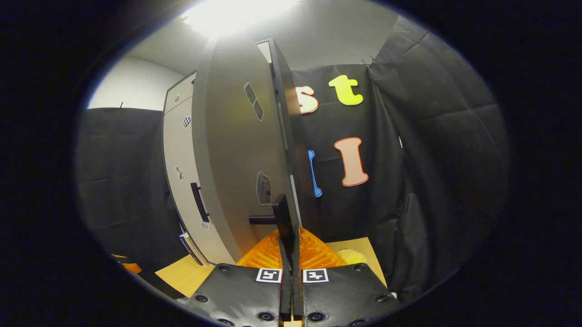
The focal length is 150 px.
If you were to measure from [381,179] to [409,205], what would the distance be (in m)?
0.301

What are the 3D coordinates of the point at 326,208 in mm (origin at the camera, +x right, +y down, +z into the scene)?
(213, 288, 835)

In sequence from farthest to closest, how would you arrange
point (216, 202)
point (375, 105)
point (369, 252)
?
point (375, 105)
point (369, 252)
point (216, 202)

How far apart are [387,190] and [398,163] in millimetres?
214

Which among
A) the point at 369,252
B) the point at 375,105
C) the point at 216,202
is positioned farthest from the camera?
the point at 375,105

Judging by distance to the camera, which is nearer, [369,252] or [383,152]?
[369,252]

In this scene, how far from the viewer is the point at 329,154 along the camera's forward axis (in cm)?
81.7

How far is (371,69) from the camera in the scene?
68.7 centimetres

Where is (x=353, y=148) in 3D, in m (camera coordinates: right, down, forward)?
(0.365, -0.126, 0.797)

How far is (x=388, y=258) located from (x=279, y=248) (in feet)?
3.958

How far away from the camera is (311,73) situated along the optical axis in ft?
2.671

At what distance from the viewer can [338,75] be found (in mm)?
783

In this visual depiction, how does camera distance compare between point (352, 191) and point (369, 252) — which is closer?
point (369, 252)

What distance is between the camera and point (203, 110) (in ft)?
0.295

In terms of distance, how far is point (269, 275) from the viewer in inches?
2.24

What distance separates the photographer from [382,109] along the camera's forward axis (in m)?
0.746

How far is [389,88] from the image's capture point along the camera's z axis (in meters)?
0.591

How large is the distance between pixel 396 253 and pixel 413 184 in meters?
0.575

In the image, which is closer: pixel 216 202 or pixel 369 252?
pixel 216 202

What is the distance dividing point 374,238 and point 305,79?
4.473ft

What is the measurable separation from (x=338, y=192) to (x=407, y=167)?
0.488m

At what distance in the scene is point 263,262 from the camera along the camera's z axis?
7.8 cm

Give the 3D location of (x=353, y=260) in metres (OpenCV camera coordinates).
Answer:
(0.266, 0.460, 0.465)
